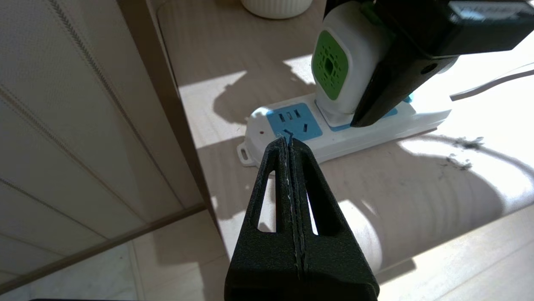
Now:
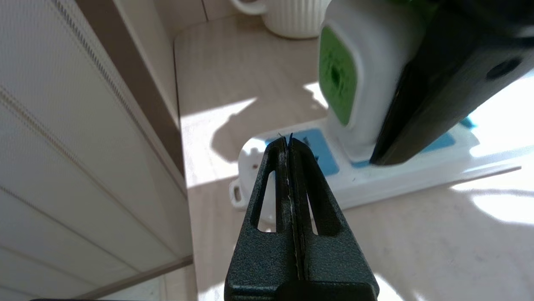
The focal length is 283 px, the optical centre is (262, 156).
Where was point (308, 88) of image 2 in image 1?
[287, 63]
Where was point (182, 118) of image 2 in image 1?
[180, 88]
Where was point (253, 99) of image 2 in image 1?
[243, 72]
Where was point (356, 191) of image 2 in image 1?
[339, 140]
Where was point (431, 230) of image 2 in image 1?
[384, 169]
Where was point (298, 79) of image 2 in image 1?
[277, 56]
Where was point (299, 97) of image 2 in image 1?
[281, 72]
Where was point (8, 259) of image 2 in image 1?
out of view
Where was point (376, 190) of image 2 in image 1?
[351, 139]
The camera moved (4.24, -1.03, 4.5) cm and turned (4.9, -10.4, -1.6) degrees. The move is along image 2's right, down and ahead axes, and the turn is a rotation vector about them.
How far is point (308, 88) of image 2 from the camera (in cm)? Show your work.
Same point in image 1: (287, 63)
Lens distortion: small
Corrected for the turn = (287, 63) rotated by (-4.9, 10.4, 1.6) degrees = (341, 88)
Shift in x = 341 - 308 = 33 px
Pixels from centre = 341 - 262 = 79 px
Depth = (focal length · move right - pixels from centre · move ahead) / shift = (283 · 4.24 - 79 · 4.5) / 33 = (1199.92 - 355.5) / 33 = 844.42 / 33 = 25.6 cm
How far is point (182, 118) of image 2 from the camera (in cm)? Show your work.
Same point in image 1: (180, 88)
Lens distortion: small
Corrected for the turn = (180, 88) rotated by (-4.9, 10.4, 1.6) degrees = (236, 114)
Shift in x = 236 - 182 = 54 px
Pixels from centre = 236 - 262 = -26 px
Depth = (focal length · move right - pixels from centre · move ahead) / shift = (283 · 4.24 - (-26) · 4.5) / 54 = (1199.92 - (-117)) / 54 = 1316.92 / 54 = 24.4 cm
